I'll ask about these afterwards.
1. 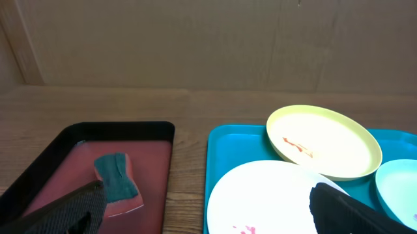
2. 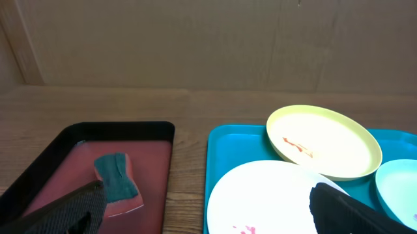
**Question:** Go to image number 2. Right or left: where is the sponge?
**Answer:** left

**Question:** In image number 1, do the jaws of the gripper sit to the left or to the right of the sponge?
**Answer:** right

